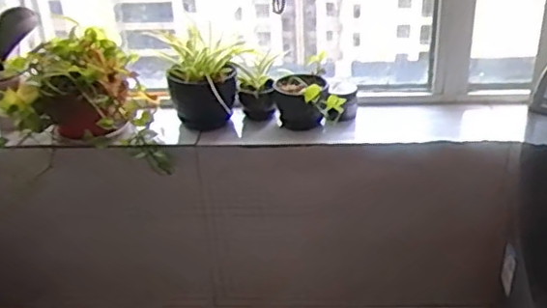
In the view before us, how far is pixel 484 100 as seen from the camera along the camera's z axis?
122.3 cm

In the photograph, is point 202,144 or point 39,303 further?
point 39,303

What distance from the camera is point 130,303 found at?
4.443ft

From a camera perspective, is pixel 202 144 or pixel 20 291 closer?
pixel 202 144

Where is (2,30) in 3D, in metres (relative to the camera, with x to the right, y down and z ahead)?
(-0.538, -0.246, 1.269)

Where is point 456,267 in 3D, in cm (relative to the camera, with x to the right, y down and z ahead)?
(36.9, 23.0, 123.5)

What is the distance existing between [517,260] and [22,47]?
1045mm

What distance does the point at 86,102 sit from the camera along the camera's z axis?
1095 mm

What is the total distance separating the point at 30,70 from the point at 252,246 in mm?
542

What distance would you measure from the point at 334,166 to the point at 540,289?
42.1 cm

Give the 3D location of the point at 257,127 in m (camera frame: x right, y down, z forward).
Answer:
(-0.031, -0.051, 1.224)

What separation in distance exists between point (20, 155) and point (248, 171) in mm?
433

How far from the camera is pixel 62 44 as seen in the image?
44.43 inches

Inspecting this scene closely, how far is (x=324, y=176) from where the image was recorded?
1188mm

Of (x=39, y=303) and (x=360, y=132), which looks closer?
(x=360, y=132)

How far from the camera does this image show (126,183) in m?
1.211

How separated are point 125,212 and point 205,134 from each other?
0.238 metres

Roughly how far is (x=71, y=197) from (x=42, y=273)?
204 millimetres

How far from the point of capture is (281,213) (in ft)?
4.086

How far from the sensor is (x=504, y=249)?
3.789ft

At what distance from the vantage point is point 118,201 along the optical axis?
124.1cm
